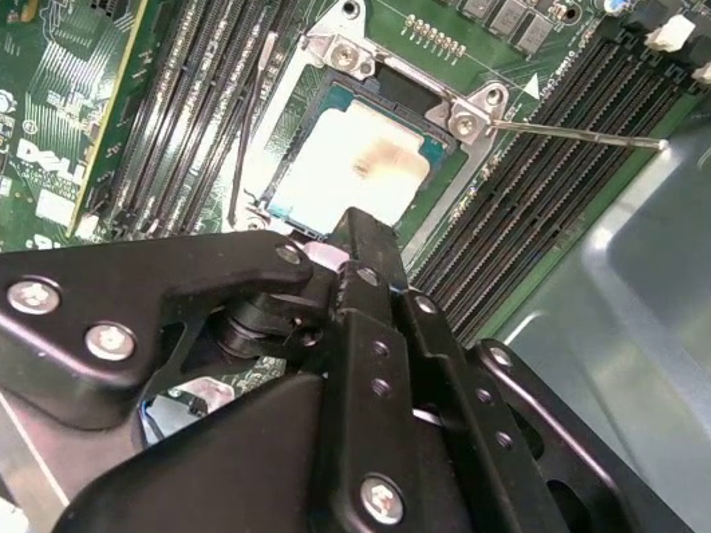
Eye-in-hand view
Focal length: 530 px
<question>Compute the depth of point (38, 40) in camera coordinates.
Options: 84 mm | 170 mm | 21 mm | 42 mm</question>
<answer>170 mm</answer>
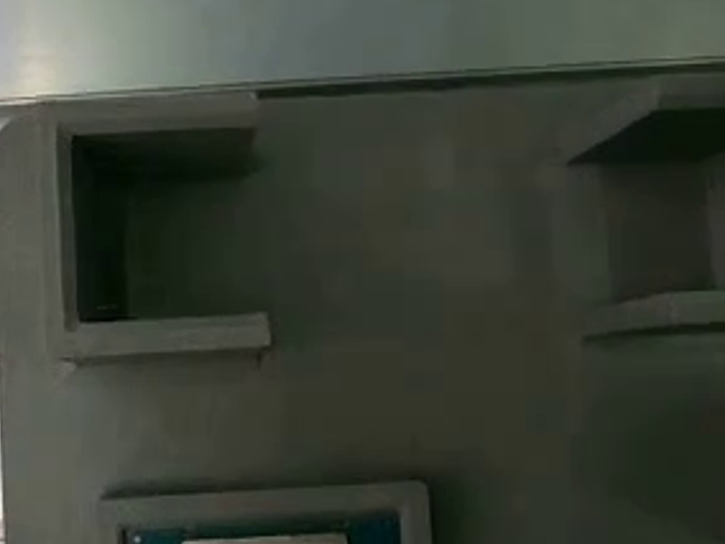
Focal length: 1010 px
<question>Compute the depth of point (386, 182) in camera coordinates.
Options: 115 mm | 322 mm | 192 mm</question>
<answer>192 mm</answer>
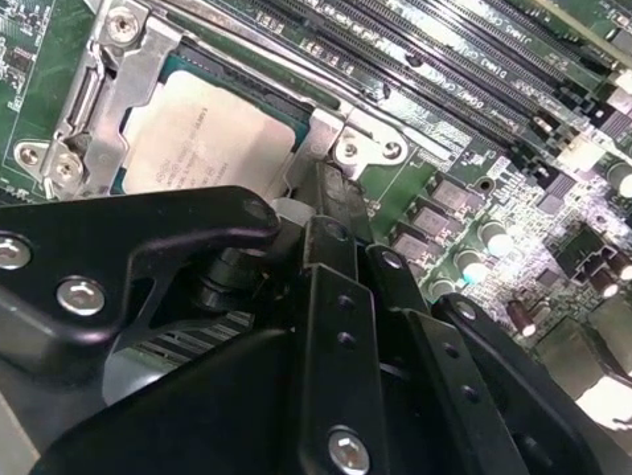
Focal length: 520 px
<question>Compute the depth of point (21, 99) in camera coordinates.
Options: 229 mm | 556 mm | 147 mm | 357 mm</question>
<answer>147 mm</answer>
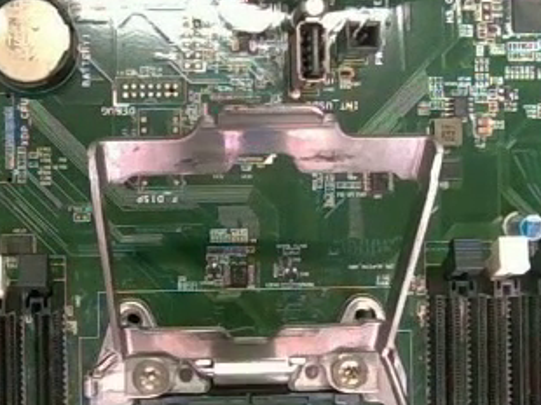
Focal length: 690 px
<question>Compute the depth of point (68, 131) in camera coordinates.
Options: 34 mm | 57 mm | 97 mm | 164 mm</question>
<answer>164 mm</answer>
